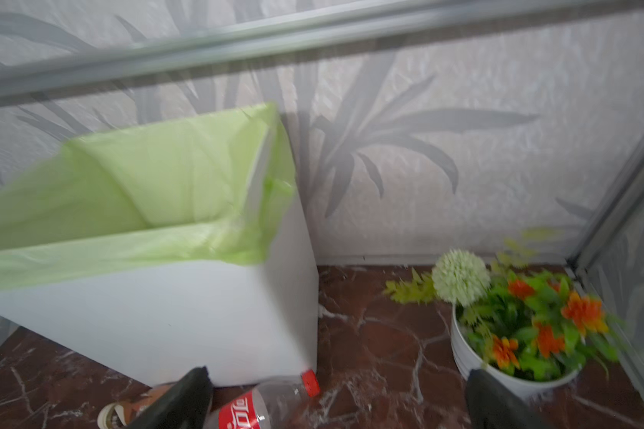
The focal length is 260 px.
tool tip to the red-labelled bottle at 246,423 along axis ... 12.7 cm
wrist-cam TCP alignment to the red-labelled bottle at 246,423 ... left 10.6 cm, then down 25.3 cm
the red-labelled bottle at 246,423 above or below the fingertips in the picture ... below
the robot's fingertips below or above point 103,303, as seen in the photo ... below
